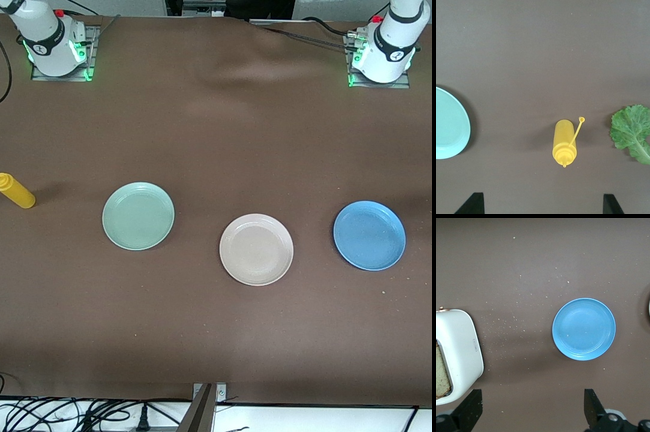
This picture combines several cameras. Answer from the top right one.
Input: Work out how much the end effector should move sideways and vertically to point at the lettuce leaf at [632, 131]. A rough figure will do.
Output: 0.20 metres to the right / 0.00 metres up
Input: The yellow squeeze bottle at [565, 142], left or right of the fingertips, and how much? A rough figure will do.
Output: 0.03 metres to the right
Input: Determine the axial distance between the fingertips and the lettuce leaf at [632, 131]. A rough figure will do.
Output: 0.34 metres
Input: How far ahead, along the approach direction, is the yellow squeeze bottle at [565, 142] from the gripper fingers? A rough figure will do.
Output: 0.23 metres
